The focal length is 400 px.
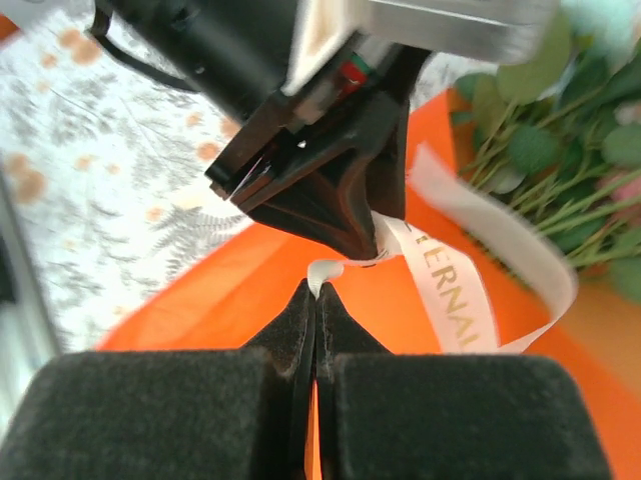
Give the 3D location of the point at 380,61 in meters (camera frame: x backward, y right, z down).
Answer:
(-0.122, 0.018, -0.055)

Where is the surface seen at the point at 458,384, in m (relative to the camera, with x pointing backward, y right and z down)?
(-0.033, 0.011, 0.012)

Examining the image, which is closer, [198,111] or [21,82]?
[198,111]

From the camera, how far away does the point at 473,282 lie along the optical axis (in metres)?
0.156

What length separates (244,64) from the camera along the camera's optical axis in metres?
0.134

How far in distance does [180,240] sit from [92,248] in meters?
0.096

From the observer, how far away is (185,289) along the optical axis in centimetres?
30.7

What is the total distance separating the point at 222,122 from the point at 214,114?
0.015m

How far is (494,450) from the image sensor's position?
0.030m

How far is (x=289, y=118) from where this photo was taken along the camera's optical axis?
12.6cm

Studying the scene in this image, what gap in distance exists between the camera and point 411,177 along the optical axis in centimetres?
27.7

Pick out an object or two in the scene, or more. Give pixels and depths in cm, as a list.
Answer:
- ribbon (451, 290): 15.8 cm

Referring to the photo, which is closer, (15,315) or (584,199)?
(584,199)

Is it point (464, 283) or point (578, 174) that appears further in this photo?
point (578, 174)

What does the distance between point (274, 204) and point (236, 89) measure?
0.048 metres

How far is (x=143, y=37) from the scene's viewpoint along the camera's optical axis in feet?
0.479

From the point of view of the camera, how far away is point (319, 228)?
181 mm

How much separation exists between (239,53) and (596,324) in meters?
0.294
